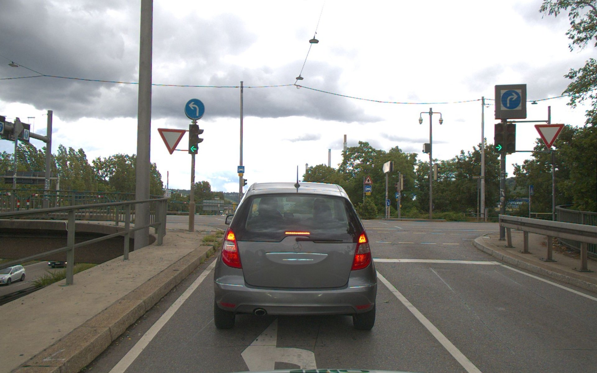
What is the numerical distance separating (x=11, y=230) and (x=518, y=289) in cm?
1599

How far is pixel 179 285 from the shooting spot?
24.7 ft

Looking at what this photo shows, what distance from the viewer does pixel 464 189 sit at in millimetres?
49134

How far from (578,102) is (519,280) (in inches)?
597

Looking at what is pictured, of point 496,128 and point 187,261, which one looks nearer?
point 187,261

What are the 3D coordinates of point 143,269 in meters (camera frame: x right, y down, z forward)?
(-2.53, 1.30, 7.95)

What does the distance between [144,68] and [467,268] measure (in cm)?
825

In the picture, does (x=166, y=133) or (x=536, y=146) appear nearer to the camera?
(x=166, y=133)

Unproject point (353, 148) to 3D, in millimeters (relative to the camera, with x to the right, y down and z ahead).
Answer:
(7434, -4925, 74669)

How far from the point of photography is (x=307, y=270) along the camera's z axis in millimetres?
5068

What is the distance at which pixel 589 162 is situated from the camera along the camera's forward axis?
16587 millimetres

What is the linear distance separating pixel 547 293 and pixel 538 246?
6.03 meters

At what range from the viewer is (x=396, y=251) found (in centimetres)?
1295

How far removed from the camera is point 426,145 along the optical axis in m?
29.3

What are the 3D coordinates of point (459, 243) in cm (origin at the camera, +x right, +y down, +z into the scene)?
(481, 177, 1545)

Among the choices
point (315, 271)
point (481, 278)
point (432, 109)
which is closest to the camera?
point (315, 271)

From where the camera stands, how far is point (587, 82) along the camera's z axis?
1987 cm

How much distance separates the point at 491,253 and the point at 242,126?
35778mm

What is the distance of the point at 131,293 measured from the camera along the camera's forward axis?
6123mm

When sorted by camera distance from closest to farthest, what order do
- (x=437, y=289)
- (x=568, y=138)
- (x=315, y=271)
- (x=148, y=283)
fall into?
(x=315, y=271)
(x=148, y=283)
(x=437, y=289)
(x=568, y=138)

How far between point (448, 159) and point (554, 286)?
53.7 m

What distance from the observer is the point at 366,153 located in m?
73.8
